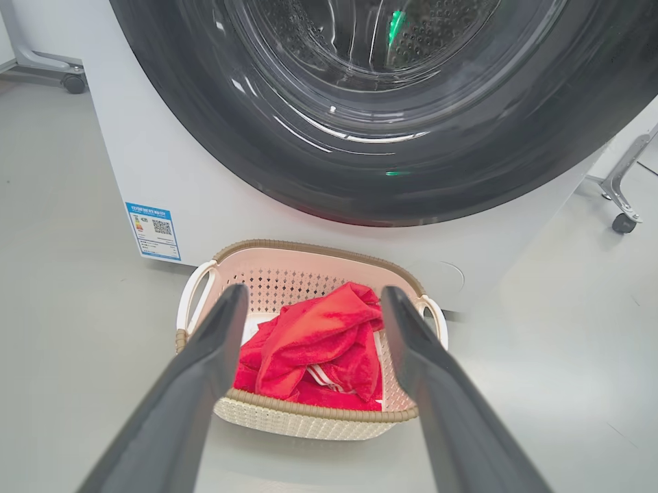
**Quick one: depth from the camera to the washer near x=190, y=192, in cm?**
About 42.3 cm.

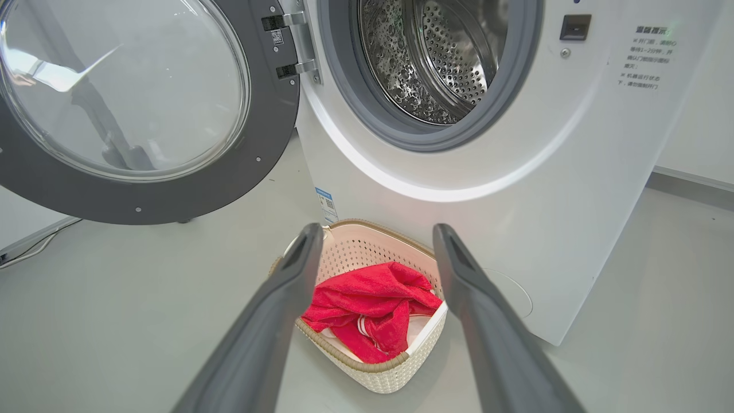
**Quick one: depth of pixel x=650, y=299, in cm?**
About 49.2 cm.

